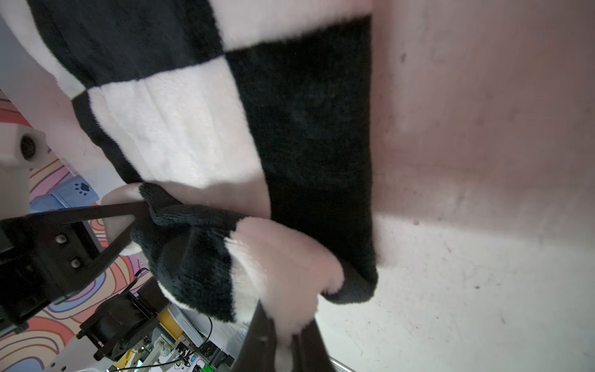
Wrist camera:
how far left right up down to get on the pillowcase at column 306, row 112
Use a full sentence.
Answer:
To point right at the pillowcase at column 306, row 112, I need to shift 0.5cm to the right and 7.6cm up.
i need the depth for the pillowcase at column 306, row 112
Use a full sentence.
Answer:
The estimated depth of the pillowcase at column 306, row 112 from the camera is 7.7cm.
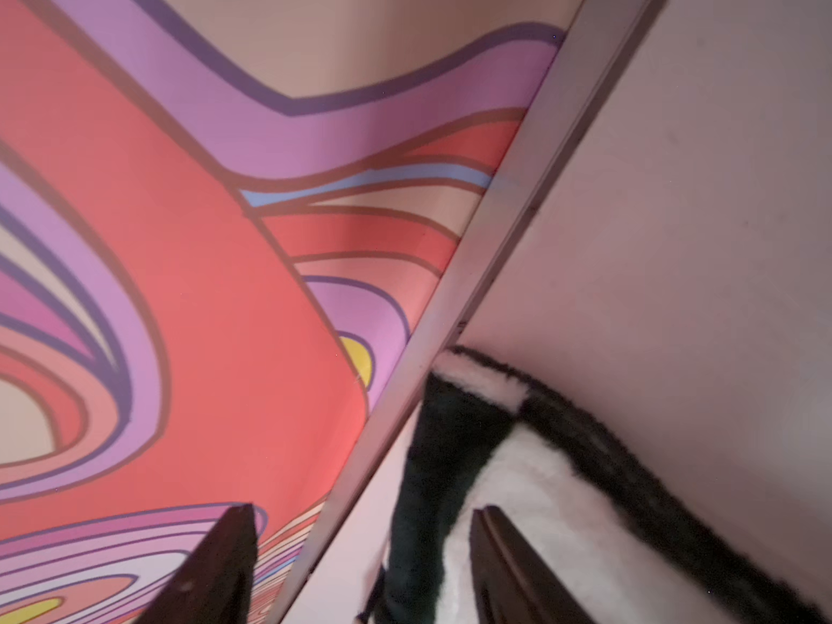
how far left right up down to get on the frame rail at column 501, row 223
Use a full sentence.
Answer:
To point right at the frame rail at column 501, row 223, I need to shift 4.9cm to the right and 5.6cm up.
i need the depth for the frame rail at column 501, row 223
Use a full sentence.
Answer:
The estimated depth of the frame rail at column 501, row 223 from the camera is 14.5cm.
